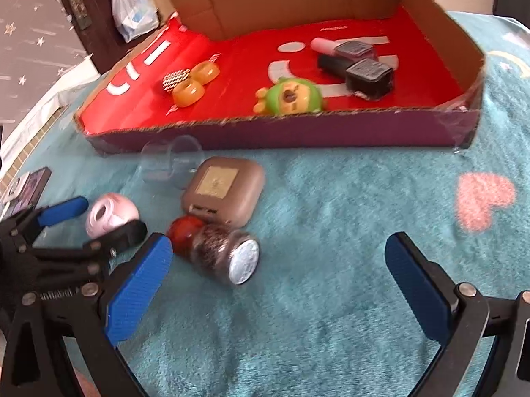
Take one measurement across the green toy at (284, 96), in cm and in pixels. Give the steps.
Real span ~ 4.8 cm
Edge pixels: (256, 96), (322, 96)
Span in pixels = 322 - 256 = 66 px
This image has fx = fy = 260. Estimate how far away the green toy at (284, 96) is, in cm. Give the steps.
Distance = focal length * real span / span in pixels = 260 * 4.8 / 66 = 18.9 cm
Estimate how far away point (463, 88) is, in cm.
13.5
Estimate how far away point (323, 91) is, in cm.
22.2
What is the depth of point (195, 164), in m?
0.199
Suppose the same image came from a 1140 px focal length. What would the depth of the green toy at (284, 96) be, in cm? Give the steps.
Distance = focal length * real span / span in pixels = 1140 * 4.8 / 66 = 82.9 cm
